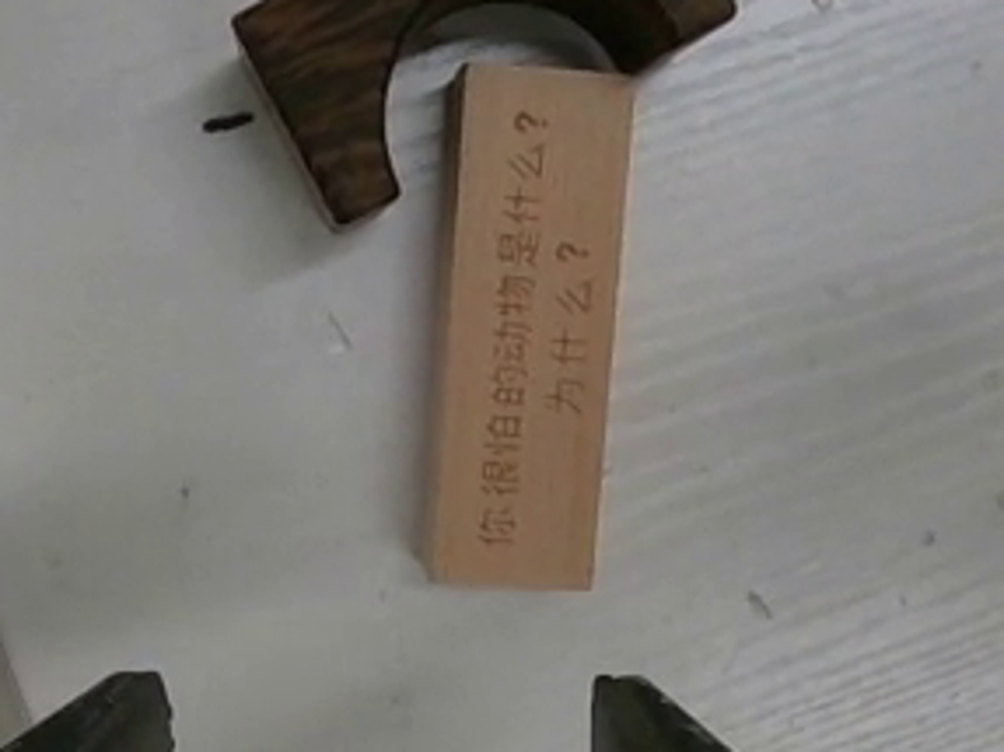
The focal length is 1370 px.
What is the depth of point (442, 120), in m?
0.204
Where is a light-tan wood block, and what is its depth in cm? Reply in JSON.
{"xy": [540, 134], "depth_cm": 19.2}
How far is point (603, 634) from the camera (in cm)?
22.1
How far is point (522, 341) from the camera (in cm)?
19.7
